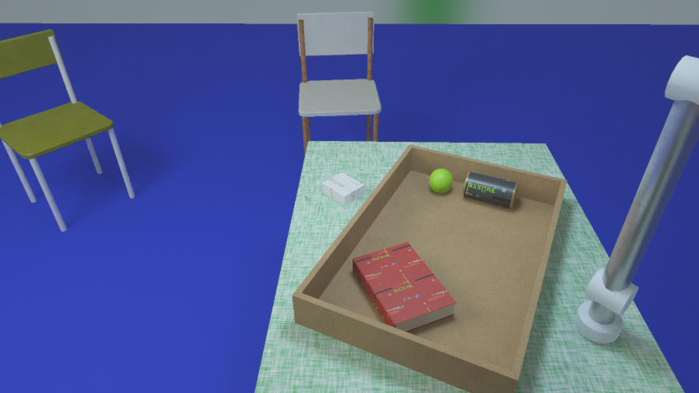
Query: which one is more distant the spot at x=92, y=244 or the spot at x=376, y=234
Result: the spot at x=92, y=244
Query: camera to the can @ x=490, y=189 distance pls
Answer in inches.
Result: 47.1 in
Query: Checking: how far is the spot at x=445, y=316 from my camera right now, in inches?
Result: 37.3 in
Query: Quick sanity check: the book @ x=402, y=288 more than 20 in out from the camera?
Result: yep
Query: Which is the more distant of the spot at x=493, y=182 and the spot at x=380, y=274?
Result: the spot at x=493, y=182
